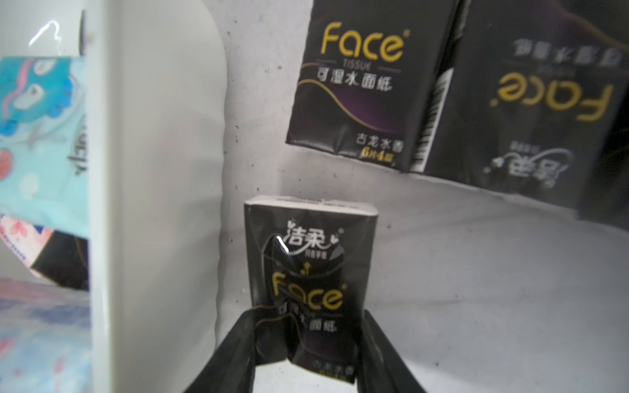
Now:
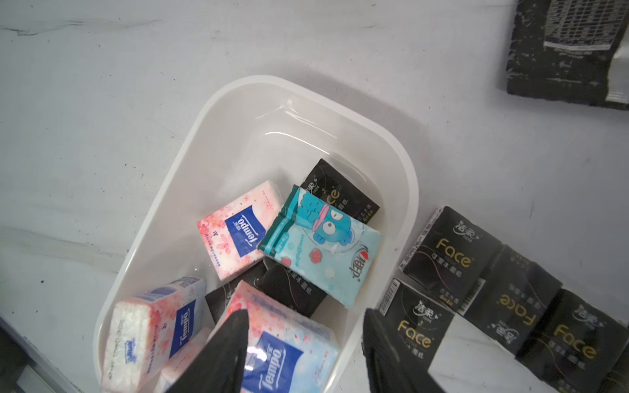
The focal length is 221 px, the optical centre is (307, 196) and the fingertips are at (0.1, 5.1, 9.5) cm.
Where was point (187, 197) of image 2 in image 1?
out of view
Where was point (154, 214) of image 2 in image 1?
out of view
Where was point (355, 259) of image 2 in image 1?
[81, 133]
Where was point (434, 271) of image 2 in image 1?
[335, 106]
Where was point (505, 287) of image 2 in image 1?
[506, 56]
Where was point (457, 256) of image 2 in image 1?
[368, 46]
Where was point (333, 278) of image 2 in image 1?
[38, 193]
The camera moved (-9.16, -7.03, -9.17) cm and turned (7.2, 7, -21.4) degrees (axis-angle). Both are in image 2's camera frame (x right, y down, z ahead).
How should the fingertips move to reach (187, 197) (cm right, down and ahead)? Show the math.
Match in image 1: out of view, so can't triangulate
Depth by eye ≈ 17.8 cm
Right of the camera = (x - centre x) * depth / focal length = (187 - 307) * 17.8 / 221 = -9.7 cm
Down from the camera = (y - centre y) * depth / focal length = (197 - 196) * 17.8 / 221 = 0.1 cm
From the fingertips = (right, down, depth) - fingertips = (-9.7, 0.1, 17.8) - (0.1, 5.1, 9.5) = (-9.8, -5.0, 8.3) cm
Between the fingers? no
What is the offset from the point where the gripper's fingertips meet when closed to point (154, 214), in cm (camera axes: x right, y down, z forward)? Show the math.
Match in image 1: out of view, so can't triangulate
Depth by eye ≈ 15.6 cm
Right of the camera = (x - centre x) * depth / focal length = (154 - 307) * 15.6 / 221 = -10.8 cm
Down from the camera = (y - centre y) * depth / focal length = (214 - 196) * 15.6 / 221 = 1.3 cm
From the fingertips = (right, down, depth) - fingertips = (-10.8, 1.3, 15.6) - (0.1, 5.1, 9.5) = (-10.9, -3.8, 6.1) cm
Between the fingers? no
